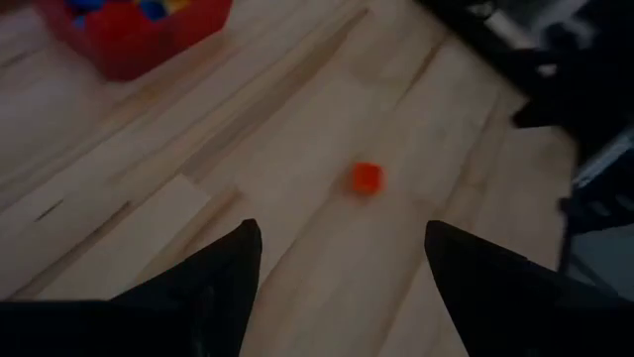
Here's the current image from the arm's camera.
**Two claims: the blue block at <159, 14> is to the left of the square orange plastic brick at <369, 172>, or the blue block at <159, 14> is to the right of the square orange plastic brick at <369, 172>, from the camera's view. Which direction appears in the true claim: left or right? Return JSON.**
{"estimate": "left"}

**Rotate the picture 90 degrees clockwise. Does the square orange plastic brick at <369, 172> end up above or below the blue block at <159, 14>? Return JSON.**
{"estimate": "below"}

